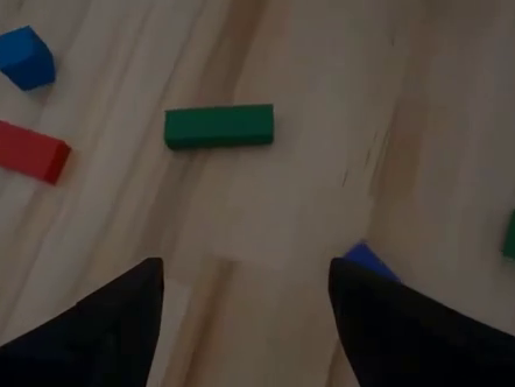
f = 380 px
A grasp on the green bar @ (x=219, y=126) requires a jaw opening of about 2.7 cm.
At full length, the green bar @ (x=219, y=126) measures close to 7.3 cm.
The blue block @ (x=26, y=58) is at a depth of 27.1 cm.
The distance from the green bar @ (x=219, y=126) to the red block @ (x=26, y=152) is 14.0 cm.
